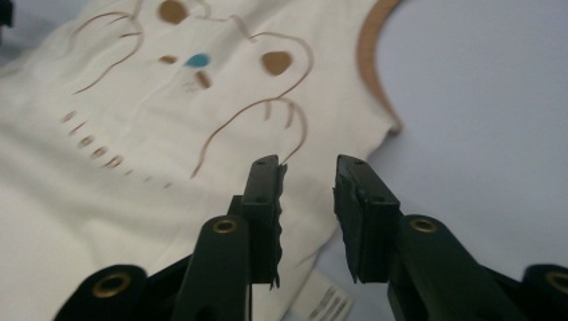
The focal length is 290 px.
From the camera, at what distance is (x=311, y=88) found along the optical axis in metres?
0.180

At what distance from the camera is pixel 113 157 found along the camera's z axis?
17.4 cm

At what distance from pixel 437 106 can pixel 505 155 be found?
0.138ft

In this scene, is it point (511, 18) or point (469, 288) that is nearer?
point (469, 288)

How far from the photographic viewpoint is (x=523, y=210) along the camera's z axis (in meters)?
0.132

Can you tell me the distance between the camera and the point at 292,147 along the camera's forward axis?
16.2 cm

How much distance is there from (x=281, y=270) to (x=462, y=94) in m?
0.140

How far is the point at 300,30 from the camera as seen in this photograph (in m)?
0.208

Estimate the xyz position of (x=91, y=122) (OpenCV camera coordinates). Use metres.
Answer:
(-0.126, -0.025, 0.190)

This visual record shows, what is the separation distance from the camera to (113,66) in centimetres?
21.4

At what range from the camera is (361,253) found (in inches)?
3.00

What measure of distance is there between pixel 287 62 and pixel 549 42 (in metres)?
0.161

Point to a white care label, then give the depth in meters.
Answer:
[324,302], 0.124 meters

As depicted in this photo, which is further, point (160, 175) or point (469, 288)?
point (160, 175)

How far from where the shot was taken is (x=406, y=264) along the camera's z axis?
62 mm

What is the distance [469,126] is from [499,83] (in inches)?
1.46

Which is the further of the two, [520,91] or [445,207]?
[520,91]

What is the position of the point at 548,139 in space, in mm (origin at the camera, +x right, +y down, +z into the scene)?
(135, -10, 147)
